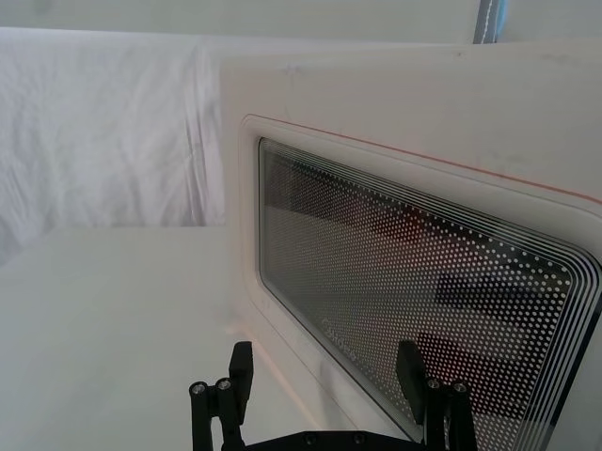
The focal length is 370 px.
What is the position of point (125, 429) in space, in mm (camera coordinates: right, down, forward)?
(-132, 152, 274)

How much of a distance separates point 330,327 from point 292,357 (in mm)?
73

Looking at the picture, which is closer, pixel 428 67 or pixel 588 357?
pixel 588 357

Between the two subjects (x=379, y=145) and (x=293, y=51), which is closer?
(x=379, y=145)

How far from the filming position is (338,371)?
236mm

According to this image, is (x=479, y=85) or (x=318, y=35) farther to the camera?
(x=318, y=35)

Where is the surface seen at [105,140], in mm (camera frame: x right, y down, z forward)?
(-329, -143, 616)

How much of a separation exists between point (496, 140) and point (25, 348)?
42.1cm

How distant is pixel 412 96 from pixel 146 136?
1.888ft

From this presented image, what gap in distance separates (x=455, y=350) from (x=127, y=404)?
25.9 cm

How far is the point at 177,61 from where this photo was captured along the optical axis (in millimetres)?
589

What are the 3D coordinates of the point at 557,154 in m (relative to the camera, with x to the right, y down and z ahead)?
(0.076, -0.022, 0.111)

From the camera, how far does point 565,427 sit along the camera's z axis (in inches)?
5.01

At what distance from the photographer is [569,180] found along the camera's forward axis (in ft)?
0.360

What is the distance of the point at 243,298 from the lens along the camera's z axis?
36.2 centimetres

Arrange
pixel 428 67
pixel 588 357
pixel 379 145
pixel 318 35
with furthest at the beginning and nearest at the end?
pixel 318 35 → pixel 379 145 → pixel 428 67 → pixel 588 357

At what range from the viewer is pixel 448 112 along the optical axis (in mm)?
139

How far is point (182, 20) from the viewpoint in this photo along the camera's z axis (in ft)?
2.596

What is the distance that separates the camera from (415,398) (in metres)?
0.156

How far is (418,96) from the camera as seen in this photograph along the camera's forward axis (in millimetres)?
143

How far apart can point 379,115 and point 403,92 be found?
0.016 meters

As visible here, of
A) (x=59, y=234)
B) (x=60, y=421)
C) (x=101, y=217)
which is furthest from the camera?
(x=101, y=217)

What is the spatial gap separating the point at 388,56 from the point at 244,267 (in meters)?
0.233
